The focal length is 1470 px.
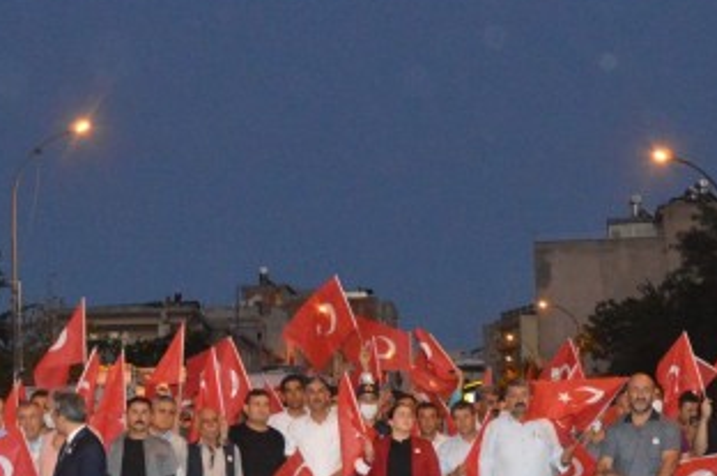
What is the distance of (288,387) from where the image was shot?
1324cm

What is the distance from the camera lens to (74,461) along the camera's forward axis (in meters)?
10.7

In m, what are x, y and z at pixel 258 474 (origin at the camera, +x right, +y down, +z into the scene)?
(-0.87, 2.07, 12.79)

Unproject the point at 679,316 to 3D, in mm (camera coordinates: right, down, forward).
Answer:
(11438, 2809, 53254)

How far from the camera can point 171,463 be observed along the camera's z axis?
12.4 meters

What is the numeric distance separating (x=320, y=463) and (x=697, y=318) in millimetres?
41159

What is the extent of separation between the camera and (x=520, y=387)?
42.1 feet

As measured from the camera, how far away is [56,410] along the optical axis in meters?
11.3

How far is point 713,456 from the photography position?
1216 centimetres

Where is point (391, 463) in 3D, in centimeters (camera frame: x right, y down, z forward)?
(28, 195, 1271)

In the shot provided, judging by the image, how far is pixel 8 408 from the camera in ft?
41.4

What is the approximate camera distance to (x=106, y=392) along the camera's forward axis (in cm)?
1491

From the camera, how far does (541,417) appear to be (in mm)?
13577

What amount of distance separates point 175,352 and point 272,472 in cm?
566
